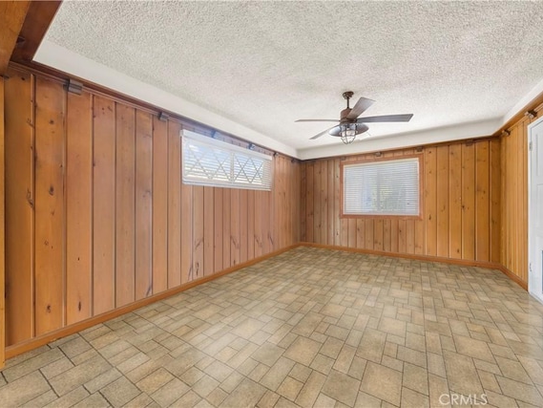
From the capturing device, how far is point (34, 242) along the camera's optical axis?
6.07 ft

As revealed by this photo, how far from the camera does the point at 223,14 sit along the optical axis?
5.00ft

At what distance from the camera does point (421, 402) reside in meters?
1.24

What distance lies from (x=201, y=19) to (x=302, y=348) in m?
2.60

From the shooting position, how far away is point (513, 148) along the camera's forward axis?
3.13 meters

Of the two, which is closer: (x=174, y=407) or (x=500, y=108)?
(x=174, y=407)

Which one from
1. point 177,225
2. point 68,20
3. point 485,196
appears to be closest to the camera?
point 68,20

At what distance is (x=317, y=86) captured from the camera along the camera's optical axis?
242cm

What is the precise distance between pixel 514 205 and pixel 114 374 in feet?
16.6

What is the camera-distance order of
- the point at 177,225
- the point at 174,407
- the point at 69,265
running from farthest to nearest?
the point at 177,225 → the point at 69,265 → the point at 174,407

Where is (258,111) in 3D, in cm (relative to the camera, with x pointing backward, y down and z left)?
(-319, -135, 19)

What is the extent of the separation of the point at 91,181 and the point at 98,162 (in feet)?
0.64

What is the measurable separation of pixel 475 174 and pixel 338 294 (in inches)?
135

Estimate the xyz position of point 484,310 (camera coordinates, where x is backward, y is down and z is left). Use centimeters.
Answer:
(-226, 114, -229)

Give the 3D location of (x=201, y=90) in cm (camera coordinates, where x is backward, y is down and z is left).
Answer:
(-259, -134, 82)

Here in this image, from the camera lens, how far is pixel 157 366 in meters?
1.60

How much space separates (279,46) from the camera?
1808mm

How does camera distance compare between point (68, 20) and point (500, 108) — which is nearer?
point (68, 20)

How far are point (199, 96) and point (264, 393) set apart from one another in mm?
3008

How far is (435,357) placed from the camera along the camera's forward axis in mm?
1598

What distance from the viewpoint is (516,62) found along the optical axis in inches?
77.1

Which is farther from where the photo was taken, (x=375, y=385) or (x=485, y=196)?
(x=485, y=196)

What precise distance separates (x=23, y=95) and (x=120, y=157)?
78 cm
